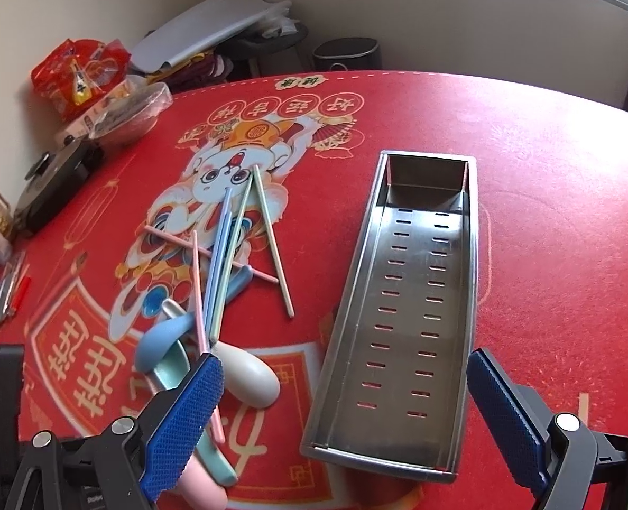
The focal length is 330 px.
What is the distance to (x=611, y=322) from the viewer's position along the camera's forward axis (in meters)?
0.194

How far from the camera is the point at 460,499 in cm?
15.9

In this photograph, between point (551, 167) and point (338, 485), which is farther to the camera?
point (551, 167)

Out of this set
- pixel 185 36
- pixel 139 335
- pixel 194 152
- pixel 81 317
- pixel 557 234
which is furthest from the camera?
pixel 185 36

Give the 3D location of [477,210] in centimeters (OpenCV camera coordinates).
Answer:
(13.6, -3.9, 24.9)

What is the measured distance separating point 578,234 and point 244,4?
4.245 feet

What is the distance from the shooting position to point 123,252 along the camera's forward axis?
0.383 meters

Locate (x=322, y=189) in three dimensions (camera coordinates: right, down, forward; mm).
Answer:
(9, -73, 360)

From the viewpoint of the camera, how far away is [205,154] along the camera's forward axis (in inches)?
18.49

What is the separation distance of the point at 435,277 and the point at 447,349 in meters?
0.066

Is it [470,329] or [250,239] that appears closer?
[470,329]

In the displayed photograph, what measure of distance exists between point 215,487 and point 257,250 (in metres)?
0.225

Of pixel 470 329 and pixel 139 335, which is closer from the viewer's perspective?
pixel 470 329

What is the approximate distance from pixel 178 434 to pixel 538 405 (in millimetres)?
107

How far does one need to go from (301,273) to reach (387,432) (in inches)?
6.25

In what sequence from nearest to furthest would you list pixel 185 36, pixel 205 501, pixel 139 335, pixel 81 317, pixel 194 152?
pixel 205 501 → pixel 139 335 → pixel 81 317 → pixel 194 152 → pixel 185 36

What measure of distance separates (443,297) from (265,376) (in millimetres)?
156

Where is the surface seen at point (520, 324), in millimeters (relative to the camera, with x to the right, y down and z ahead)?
(166, 55, 222)

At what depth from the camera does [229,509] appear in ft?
0.612

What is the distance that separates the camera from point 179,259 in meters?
0.348

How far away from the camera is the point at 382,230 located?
12.04 inches

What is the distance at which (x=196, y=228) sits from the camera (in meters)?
0.372

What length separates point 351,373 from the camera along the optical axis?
0.764 feet
